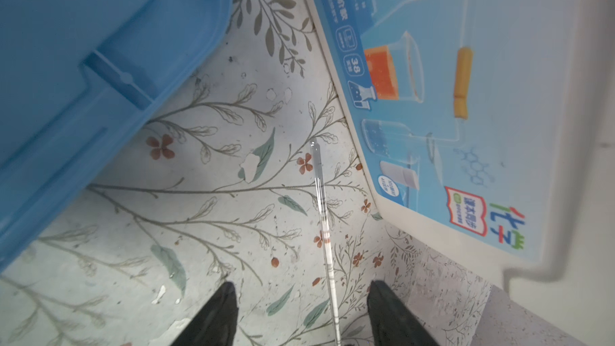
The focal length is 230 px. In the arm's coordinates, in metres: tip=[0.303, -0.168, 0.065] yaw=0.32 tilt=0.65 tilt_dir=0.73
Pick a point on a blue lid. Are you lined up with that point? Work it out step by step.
Blue lid: at (109, 32)
Going straight down, the gripper lands at: (246, 230)
Error right in the picture ~ -0.052 m
Error up in the picture ~ 0.097 m
Picture right, in the arm's axes = (cos(yaw), sin(yaw)) = (cos(0.32), sin(0.32)) = (0.949, 0.315)
Picture up, in the arm's axes = (-sin(yaw), cos(yaw)) = (-0.315, 0.949)
Move = error right * picture right + error up * picture up = -0.052 * (0.949, 0.315) + 0.097 * (-0.315, 0.949) = (-0.080, 0.076) m
Target = tip + move = (0.303, -0.168) + (-0.080, 0.076) = (0.223, -0.092) m
Length of the move = sqrt((-0.080)**2 + 0.076**2) = 0.110 m
Lined up (within 0.02 m)? 0.110 >= 0.02, so no
